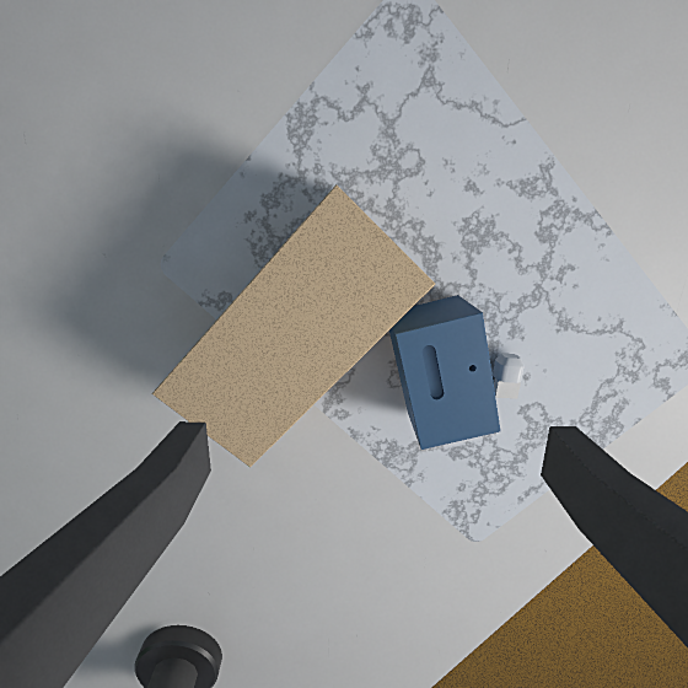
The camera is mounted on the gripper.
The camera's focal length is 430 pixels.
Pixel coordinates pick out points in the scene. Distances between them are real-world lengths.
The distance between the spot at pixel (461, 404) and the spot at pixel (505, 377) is 0.066 meters.
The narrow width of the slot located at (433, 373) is 0.010 meters.
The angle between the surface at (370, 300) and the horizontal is 0 deg.
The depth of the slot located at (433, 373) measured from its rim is 0.004 meters.
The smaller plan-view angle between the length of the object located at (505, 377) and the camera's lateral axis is 86 deg.
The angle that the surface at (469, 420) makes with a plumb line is 90 deg.
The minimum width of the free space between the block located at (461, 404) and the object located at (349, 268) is 0.014 meters.
